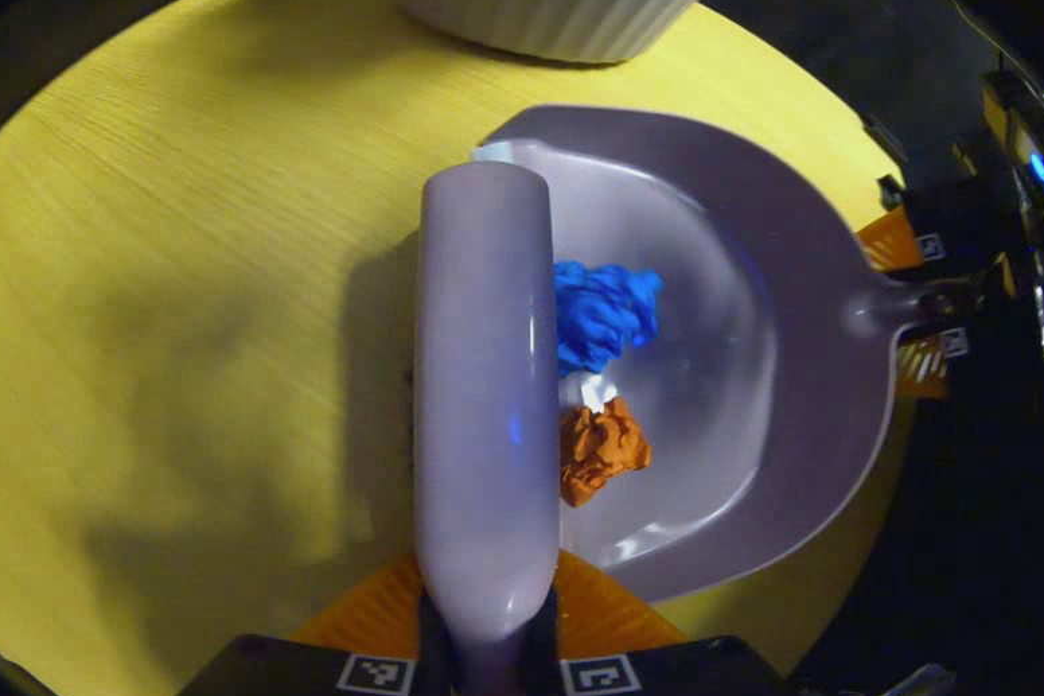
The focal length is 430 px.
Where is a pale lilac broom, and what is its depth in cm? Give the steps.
Position in the image: (487, 374)
Edge pixels: (414, 499), (557, 497)
Size in pixels = sqrt((557 - 414)^2 + (499 - 497)^2) = 143 px
Actual size: about 3.7 cm
Depth = focal length * actual size / size in pixels = 430 * 3.7 / 143 = 11.1 cm
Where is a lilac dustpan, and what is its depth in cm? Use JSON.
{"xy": [767, 349], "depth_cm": 17.9}
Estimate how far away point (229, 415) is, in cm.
14.7
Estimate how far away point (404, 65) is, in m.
0.176
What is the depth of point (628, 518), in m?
0.157
